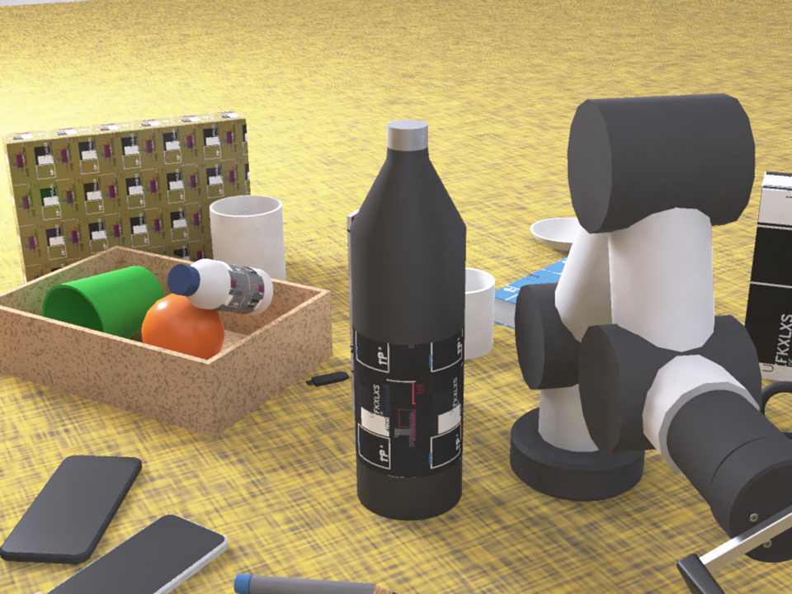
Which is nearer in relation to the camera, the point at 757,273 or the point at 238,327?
the point at 757,273

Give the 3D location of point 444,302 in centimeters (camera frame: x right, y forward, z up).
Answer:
(3.6, 78.0, -0.4)

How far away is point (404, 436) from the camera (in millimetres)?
813

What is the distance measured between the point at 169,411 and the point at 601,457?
0.401 metres

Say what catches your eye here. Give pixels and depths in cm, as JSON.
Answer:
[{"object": "box", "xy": [123, 186], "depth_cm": 129.2}]

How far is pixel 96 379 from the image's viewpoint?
40.35 inches

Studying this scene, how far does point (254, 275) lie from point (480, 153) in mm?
933

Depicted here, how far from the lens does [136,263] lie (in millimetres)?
1223

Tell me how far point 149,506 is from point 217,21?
9.870 feet

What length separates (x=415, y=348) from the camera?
78.5 cm

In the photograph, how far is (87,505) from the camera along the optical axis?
2.796 ft

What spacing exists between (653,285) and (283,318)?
0.454m

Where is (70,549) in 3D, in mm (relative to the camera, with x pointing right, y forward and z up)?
(-247, 798, -191)

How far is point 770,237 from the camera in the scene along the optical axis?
101.4 centimetres

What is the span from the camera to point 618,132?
25.62 inches

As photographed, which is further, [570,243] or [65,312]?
[570,243]

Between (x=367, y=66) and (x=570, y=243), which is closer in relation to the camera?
(x=570, y=243)

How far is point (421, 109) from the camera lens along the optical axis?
227.4 cm
